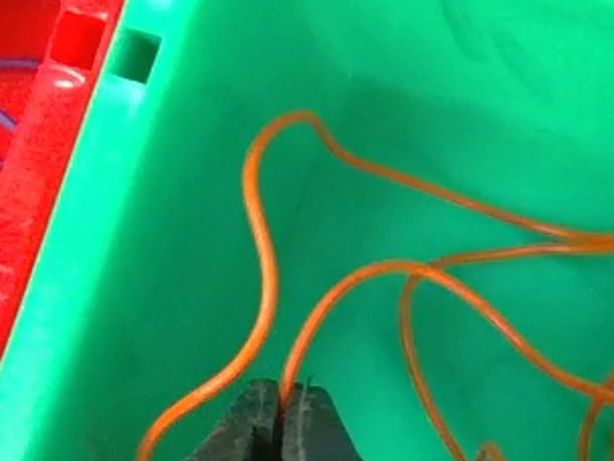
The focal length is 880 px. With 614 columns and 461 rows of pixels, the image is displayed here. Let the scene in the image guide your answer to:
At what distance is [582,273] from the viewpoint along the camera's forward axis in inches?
6.87

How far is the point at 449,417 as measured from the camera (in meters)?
0.177

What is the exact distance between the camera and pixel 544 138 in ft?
0.571

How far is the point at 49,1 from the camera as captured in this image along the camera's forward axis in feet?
0.692

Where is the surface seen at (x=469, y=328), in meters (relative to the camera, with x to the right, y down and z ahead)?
(0.033, 0.020, 0.179)

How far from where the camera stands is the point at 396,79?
0.178 metres

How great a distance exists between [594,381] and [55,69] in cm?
11.6

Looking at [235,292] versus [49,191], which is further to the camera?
[235,292]

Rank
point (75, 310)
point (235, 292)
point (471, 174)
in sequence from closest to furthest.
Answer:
point (75, 310), point (235, 292), point (471, 174)

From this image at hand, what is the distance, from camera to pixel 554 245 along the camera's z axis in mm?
175

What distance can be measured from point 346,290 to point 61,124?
0.080m

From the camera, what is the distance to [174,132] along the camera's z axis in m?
0.123

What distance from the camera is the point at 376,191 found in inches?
7.32

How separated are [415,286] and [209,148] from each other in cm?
6.5

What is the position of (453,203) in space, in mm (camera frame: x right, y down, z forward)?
(30, -5, 182)

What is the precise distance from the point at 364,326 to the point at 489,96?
0.053 m

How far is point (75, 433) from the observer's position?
0.123 m

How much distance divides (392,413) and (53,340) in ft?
0.278

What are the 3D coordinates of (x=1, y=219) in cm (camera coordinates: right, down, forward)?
(-4.2, -0.1, 12.2)

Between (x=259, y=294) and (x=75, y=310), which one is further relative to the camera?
(x=259, y=294)

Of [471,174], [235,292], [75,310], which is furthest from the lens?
[471,174]

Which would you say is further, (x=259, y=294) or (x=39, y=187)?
(x=259, y=294)
